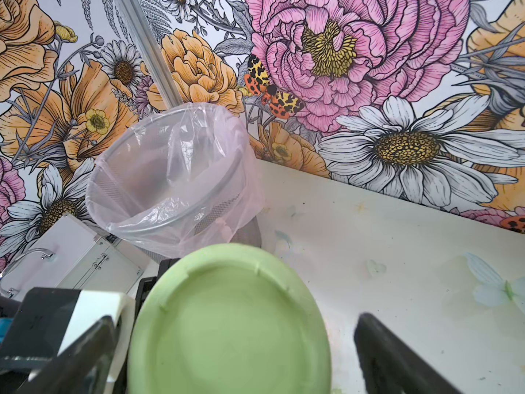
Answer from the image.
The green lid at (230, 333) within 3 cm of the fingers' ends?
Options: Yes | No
Yes
